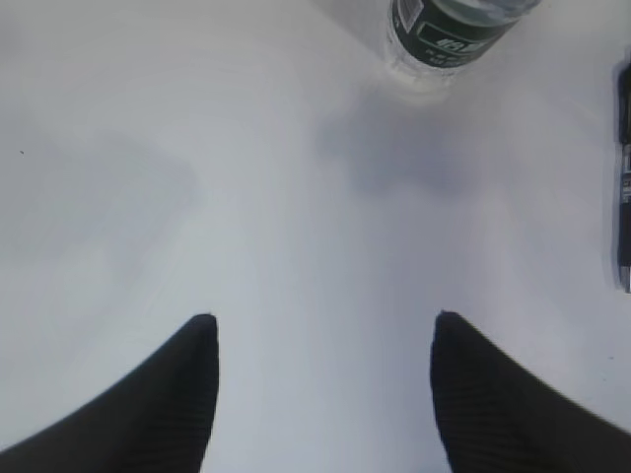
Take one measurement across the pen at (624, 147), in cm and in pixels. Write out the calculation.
Physical size ~ 12.7 cm
Edge pixels: (624, 69), (624, 289)
Size in pixels = 289 - 69 = 220 px
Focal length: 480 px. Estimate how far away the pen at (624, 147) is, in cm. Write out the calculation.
Distance from the camera = focal length * physical size / size in pixels = 480 * 12.7 / 220 = 27.7 cm
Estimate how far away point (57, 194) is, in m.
0.266
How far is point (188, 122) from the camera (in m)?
0.270
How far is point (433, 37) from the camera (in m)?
0.221
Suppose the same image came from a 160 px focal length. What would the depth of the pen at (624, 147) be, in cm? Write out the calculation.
Distance from the camera = focal length * physical size / size in pixels = 160 * 12.7 / 220 = 9.2 cm
